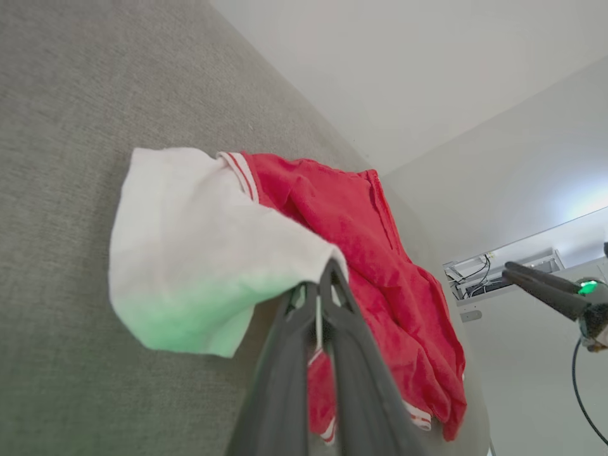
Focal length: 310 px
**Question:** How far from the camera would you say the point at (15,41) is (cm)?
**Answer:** About 13.3 centimeters from the camera.

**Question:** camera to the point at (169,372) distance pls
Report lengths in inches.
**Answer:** Maybe 5.4 inches.

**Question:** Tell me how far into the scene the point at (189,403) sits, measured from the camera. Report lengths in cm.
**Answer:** 14.0 centimeters or so.

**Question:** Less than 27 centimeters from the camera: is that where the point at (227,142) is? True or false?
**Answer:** true

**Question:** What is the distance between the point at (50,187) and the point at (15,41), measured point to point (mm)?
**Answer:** roughly 72 millimeters

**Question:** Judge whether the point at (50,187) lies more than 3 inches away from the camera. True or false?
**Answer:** true

